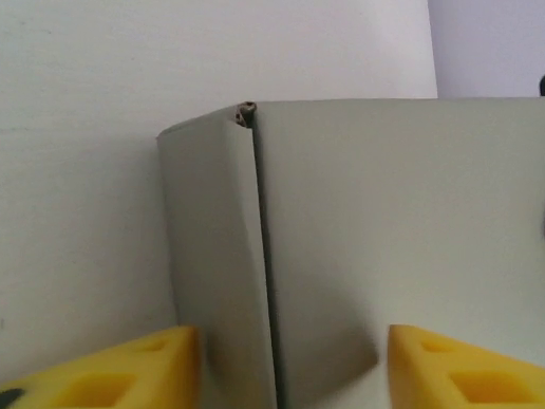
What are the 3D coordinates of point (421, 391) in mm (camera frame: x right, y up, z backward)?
(26, -32, -71)

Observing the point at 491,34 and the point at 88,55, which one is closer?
the point at 88,55

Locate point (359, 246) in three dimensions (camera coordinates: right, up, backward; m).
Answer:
(0.020, -0.010, -0.095)

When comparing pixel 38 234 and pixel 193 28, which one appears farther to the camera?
pixel 193 28

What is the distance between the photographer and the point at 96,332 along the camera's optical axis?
0.088 metres

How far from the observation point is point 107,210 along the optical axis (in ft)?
0.303

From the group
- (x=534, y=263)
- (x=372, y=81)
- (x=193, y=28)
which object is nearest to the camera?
(x=193, y=28)

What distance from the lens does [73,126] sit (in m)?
0.086

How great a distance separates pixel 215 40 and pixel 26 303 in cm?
9.4

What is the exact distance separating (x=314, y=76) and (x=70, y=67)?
13.7 cm

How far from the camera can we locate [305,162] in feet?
0.281

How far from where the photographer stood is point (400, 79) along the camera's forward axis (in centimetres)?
39.5

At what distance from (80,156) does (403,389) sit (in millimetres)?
81

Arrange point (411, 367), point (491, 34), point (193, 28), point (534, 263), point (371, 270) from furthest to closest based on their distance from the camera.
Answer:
point (491, 34) > point (534, 263) > point (193, 28) > point (371, 270) > point (411, 367)

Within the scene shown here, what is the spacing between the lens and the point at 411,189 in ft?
0.352

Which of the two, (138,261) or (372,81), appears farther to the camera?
(372,81)

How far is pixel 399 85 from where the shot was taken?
0.388 m

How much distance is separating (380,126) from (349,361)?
0.055 metres

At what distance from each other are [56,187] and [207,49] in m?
0.068

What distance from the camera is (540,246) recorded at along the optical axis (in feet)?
0.495

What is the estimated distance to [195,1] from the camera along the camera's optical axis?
0.123m

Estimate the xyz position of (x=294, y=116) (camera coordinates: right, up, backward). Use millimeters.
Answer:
(4, 18, -84)

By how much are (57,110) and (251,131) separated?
40 mm
